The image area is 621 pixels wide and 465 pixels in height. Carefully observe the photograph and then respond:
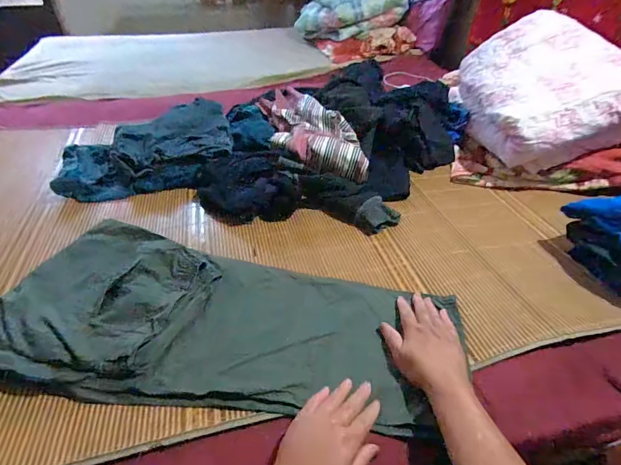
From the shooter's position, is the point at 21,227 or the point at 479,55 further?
the point at 479,55

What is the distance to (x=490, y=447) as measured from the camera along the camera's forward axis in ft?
1.224

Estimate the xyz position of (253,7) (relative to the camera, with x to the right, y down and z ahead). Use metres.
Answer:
(-0.389, -1.532, 2.529)

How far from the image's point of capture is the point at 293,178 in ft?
2.617

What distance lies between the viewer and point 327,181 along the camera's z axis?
82.5 cm

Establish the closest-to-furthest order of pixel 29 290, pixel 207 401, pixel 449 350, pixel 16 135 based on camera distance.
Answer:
pixel 207 401
pixel 449 350
pixel 29 290
pixel 16 135

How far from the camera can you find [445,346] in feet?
1.701

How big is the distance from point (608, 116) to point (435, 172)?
36.5 cm

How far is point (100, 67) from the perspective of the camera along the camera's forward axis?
5.387 ft

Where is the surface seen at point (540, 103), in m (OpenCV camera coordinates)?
(0.519, -0.291, 0.838)

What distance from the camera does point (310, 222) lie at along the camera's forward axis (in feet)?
2.592

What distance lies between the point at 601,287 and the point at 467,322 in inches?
10.20

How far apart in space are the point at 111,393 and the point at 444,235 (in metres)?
0.627

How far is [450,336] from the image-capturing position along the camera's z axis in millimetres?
541

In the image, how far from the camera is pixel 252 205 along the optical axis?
783 mm

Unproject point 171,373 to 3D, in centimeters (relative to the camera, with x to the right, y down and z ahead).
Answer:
(-18.3, 18.6, 48.8)

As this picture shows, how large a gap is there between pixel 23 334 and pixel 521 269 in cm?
79.8

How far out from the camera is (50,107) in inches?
48.41

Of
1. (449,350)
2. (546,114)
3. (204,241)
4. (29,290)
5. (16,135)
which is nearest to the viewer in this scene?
(449,350)

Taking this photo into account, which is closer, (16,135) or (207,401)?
(207,401)

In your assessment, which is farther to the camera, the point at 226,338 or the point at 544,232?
the point at 544,232

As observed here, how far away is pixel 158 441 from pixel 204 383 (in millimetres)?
80

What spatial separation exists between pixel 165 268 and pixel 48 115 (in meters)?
0.983
